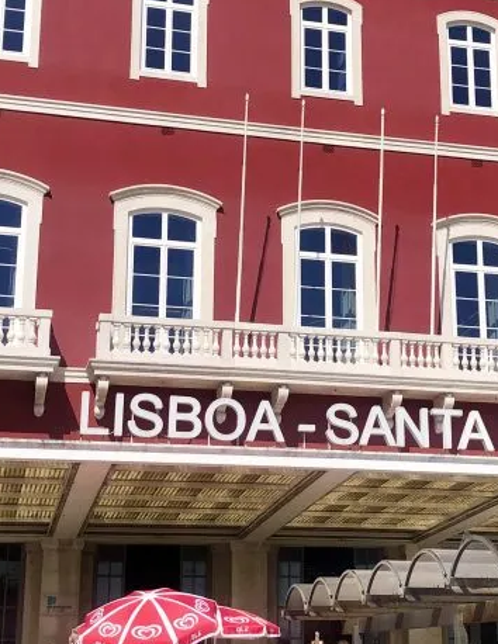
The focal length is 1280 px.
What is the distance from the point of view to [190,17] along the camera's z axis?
2351 centimetres

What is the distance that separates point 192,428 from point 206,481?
1.24 meters

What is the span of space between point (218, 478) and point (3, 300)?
4812mm

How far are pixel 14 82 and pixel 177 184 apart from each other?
331cm

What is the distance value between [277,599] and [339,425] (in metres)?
4.35

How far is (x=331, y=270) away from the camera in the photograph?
22.5 m

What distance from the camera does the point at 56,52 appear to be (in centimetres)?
2257

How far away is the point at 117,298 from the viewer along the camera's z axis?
21.2 metres

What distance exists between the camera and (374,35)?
24.1 m

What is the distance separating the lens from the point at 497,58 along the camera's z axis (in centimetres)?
2466

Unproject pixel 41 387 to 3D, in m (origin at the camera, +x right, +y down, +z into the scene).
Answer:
(-3.19, 1.00, 19.96)

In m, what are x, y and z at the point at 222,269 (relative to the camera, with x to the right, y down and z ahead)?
(-0.44, -0.91, 21.96)

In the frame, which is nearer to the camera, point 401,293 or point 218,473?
point 218,473

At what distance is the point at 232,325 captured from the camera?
2057 cm

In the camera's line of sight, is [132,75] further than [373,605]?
Yes

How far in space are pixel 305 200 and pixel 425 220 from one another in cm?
227

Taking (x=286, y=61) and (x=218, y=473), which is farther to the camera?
(x=286, y=61)

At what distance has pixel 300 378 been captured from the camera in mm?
20589

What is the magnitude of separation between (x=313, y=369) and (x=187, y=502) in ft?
9.73

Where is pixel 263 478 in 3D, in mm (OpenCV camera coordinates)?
(225, 2318, 19041)

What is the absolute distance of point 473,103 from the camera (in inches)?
957
